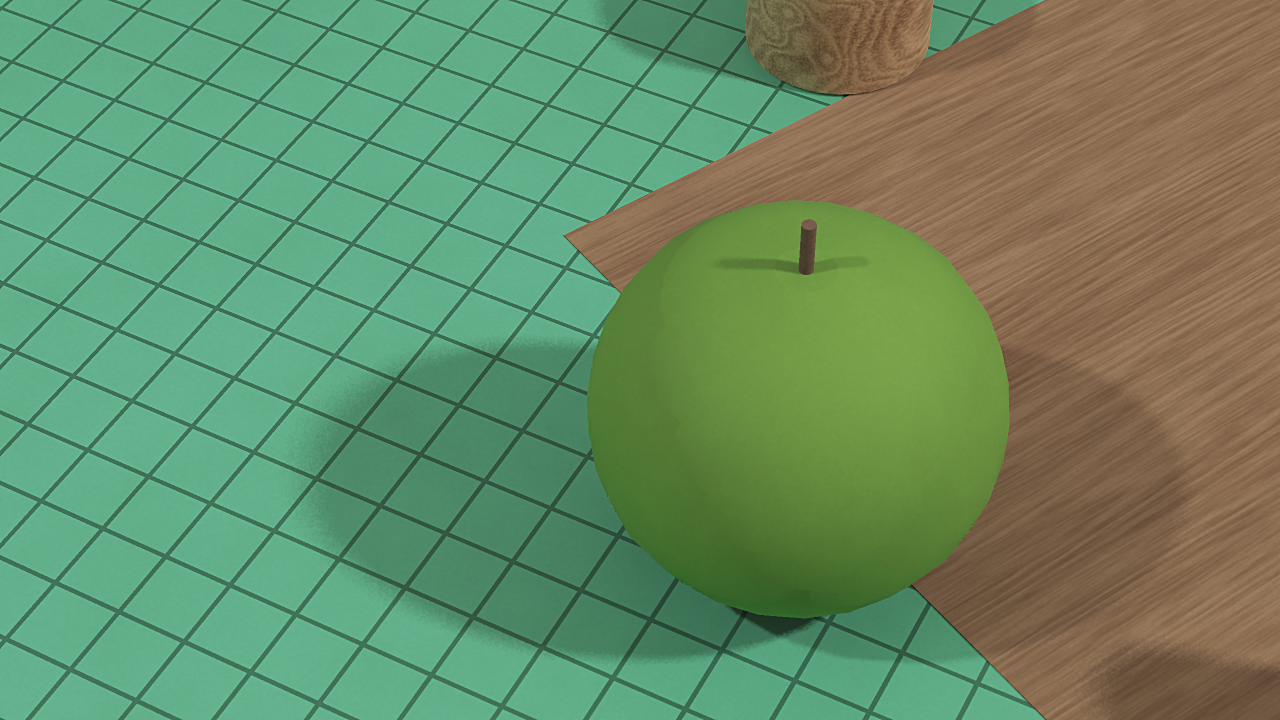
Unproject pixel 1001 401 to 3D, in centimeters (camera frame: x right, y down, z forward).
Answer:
(6.0, 0.7, 39.2)

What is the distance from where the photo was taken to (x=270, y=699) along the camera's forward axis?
406 millimetres

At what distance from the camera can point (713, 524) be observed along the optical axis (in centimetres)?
37.9

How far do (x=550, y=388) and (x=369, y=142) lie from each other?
0.083m

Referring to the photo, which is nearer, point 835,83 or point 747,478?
point 747,478

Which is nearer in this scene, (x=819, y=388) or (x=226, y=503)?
(x=819, y=388)

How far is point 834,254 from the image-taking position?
385mm

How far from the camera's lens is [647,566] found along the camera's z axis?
42.6cm

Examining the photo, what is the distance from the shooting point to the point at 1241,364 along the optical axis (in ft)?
1.505

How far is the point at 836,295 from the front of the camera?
0.378m

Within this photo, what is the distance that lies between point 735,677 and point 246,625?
8.7 centimetres

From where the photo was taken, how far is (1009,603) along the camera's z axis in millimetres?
419

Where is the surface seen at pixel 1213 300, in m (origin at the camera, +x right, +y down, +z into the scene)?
(0.115, -0.012, 0.471)

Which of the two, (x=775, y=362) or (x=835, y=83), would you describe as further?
(x=835, y=83)

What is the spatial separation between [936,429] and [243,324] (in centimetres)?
15.7

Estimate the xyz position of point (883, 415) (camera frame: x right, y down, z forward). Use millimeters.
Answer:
(39, 9, 373)

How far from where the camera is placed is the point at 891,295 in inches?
14.98

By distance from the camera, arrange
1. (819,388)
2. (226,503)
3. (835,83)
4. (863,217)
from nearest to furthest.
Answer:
(819,388), (863,217), (226,503), (835,83)

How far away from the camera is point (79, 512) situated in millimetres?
435

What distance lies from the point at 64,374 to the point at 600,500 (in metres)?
0.110

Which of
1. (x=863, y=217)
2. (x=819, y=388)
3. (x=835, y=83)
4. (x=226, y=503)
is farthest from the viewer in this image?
(x=835, y=83)
